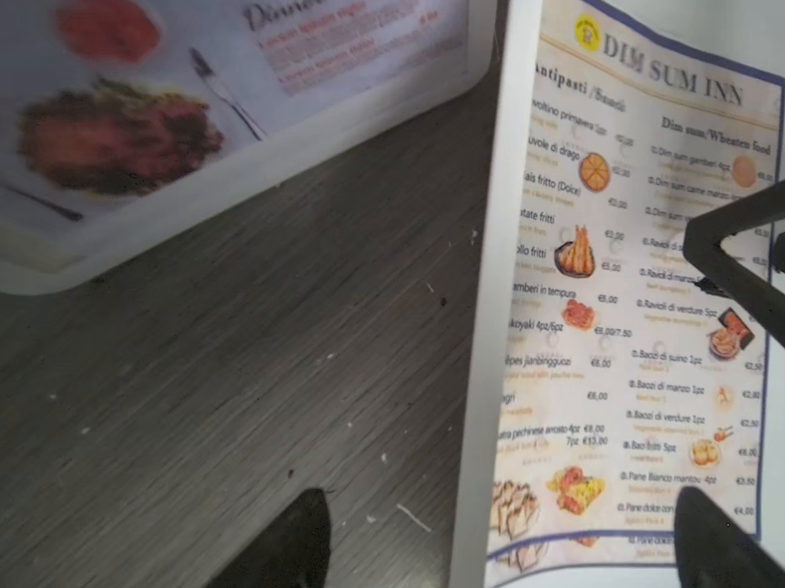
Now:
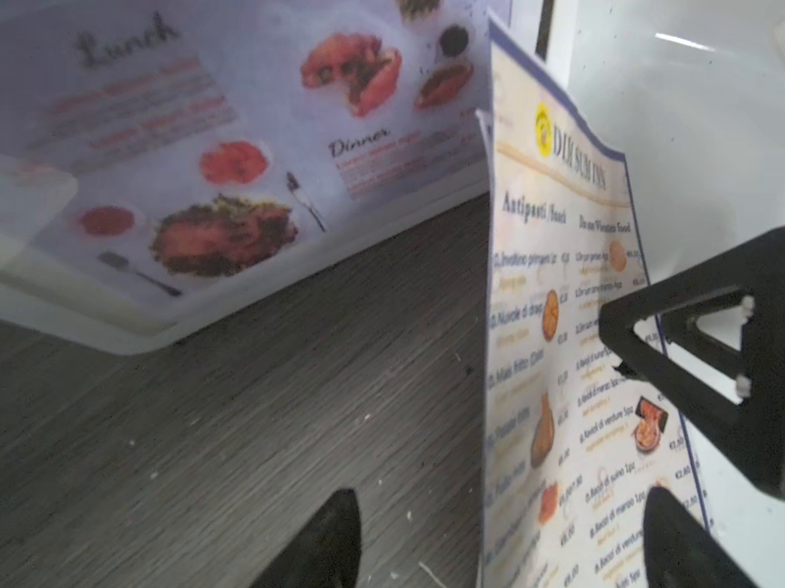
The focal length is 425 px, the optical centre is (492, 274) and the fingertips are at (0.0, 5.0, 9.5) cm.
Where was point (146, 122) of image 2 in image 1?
out of view
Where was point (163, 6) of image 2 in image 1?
out of view
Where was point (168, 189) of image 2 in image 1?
[17, 63]
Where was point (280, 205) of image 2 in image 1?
[191, 97]
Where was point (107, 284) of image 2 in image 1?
out of view
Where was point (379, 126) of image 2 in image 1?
out of view
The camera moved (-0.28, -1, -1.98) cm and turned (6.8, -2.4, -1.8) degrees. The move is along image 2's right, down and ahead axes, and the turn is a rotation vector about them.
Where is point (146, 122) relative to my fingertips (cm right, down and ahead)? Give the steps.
In image 1: out of view, so can't triangulate
Depth by eye ≈ 9.0 cm
Right of the camera ≈ -7.3 cm
Down from the camera ≈ -3.0 cm
From the fingertips = (right, down, depth) - fingertips = (-7.3, -3.0, 9.0) - (0.0, 5.0, 9.5) = (-7.3, -8.0, -0.5) cm
Between the fingers? no
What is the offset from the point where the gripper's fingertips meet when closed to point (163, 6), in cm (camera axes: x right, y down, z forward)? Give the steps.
In image 1: out of view, so can't triangulate
Depth by eye ≈ 7.6 cm
Right of the camera ≈ -5.9 cm
Down from the camera ≈ -4.5 cm
From the fingertips = (right, down, depth) - fingertips = (-5.9, -4.5, 7.6) - (0.0, 5.0, 9.5) = (-5.9, -9.5, -1.9) cm
Between the fingers? no
